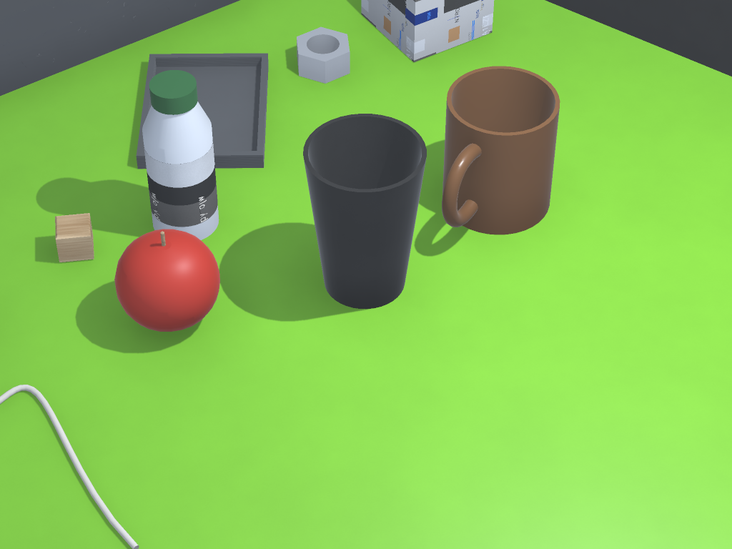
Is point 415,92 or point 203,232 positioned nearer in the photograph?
point 203,232

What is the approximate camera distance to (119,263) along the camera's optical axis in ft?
3.455

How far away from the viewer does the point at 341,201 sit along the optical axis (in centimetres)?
101.5

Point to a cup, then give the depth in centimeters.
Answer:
[364,217], 102.2 centimeters

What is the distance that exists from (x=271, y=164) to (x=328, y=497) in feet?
0.996

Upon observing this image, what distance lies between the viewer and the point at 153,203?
1.121m

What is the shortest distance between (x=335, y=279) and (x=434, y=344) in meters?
0.076

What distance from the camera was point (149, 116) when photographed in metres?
1.081

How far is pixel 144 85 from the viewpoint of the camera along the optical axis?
1.259 m

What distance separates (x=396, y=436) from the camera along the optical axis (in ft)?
3.313

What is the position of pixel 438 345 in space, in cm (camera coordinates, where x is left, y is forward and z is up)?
(-4.6, 106.4, -4.5)

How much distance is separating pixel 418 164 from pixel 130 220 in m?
0.223

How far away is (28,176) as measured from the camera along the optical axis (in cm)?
118.3

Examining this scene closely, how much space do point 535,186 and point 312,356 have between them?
193 millimetres

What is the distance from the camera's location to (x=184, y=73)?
1077 mm

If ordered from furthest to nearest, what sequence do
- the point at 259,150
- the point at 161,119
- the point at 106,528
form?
1. the point at 259,150
2. the point at 161,119
3. the point at 106,528

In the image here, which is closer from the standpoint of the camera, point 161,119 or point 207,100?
point 161,119

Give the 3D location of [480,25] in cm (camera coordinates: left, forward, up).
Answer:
(-8.8, 129.6, 19.2)

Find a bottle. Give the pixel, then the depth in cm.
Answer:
[180,156], 108.1 cm
